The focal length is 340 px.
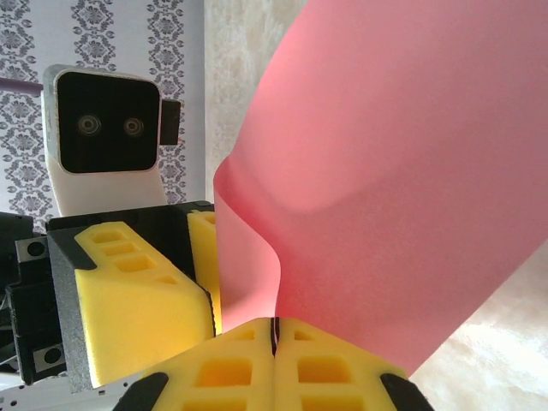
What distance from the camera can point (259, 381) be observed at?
6.1cm

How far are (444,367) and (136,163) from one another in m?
0.194

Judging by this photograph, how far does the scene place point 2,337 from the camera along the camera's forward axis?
0.753 feet

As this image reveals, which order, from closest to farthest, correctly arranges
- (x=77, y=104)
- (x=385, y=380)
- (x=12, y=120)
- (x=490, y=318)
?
(x=385, y=380) → (x=77, y=104) → (x=490, y=318) → (x=12, y=120)

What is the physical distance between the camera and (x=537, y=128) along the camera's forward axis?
13.4cm

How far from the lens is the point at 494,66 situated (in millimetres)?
141

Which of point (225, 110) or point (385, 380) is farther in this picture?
point (225, 110)

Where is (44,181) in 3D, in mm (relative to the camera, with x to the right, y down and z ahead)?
(-455, -54, 659)

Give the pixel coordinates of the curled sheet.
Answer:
[385, 171]

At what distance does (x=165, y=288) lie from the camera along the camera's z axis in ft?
0.307

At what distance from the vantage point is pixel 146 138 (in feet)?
0.521

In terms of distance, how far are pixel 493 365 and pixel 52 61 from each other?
0.780m

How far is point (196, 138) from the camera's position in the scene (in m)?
0.752

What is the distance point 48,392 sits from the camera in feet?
1.612

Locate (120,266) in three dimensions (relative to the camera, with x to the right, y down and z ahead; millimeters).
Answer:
(-48, 18, 104)

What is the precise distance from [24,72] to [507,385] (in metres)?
0.798

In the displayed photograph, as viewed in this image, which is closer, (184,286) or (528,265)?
(184,286)

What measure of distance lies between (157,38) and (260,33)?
1.281 feet
